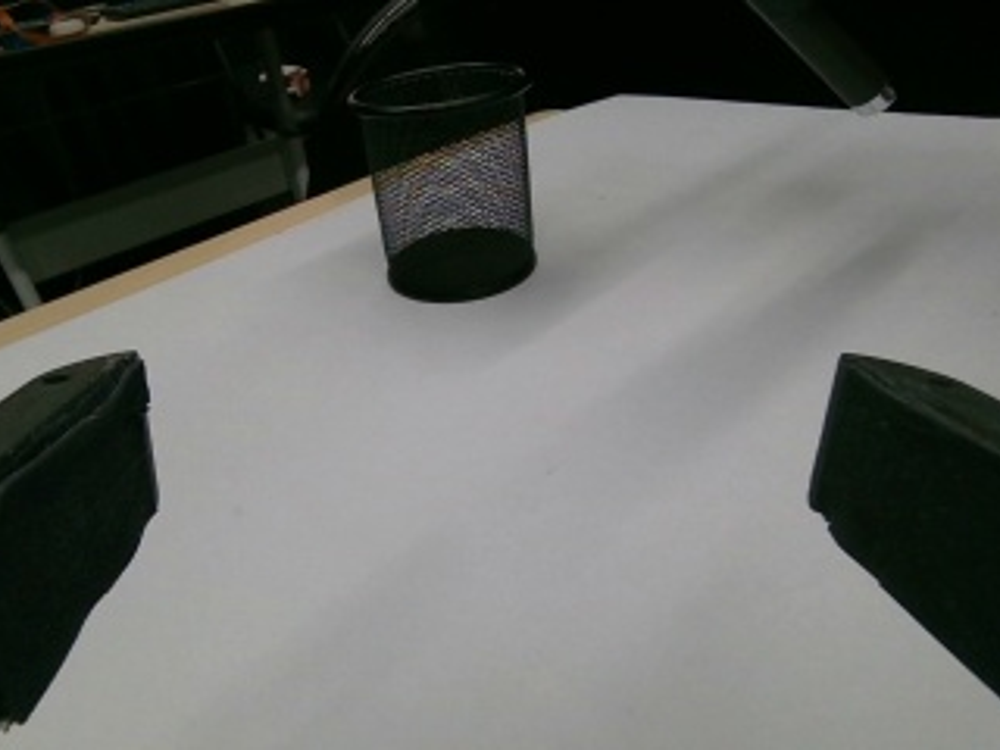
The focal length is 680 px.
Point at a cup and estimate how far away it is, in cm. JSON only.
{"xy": [442, 114], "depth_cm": 29.7}
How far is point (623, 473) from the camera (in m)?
0.23
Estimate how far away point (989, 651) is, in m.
0.07
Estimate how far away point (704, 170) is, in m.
0.47
